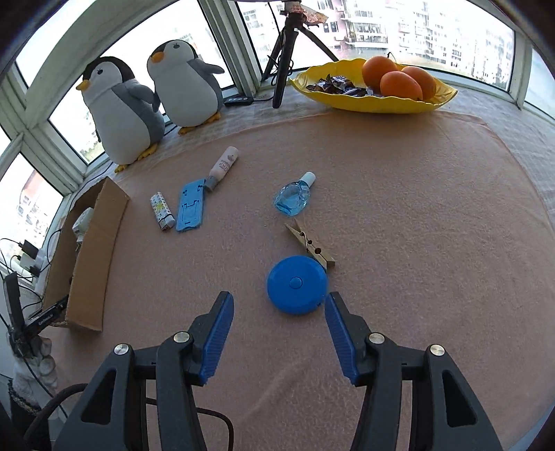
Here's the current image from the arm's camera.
distance between the patterned lighter @ (161,212) and the round blue tape measure @ (297,285): 21.3 cm
closest to lens, the wooden clothespin @ (310,245) or the pink-white tube @ (224,167): the wooden clothespin
camera depth of the small blue bottle @ (295,196): 21.3 cm
the blue flat stand @ (191,205) distance from viewpoint: 25.9 cm
the small blue bottle @ (295,196) / the blue flat stand @ (191,205) distance: 13.8 cm
the pink cloth @ (416,208) / the wooden clothespin @ (310,245) distance: 12.0 cm
